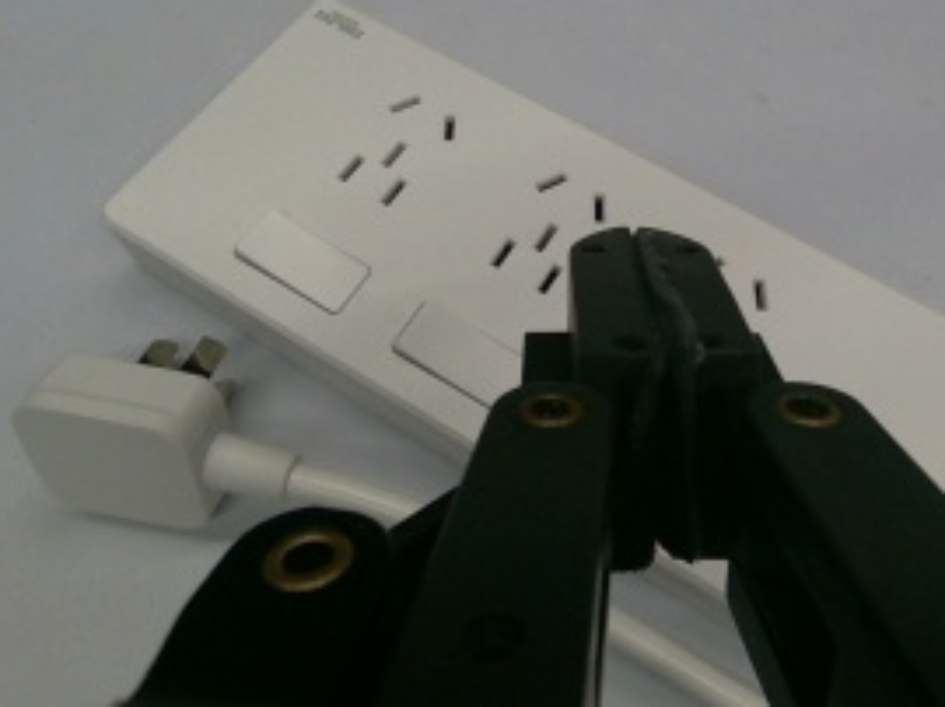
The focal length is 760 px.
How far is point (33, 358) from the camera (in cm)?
18.4
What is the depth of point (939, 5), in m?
0.261
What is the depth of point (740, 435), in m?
0.078
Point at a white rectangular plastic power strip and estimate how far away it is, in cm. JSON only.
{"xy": [365, 204], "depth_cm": 18.2}
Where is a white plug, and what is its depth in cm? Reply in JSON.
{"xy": [141, 456], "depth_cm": 14.8}
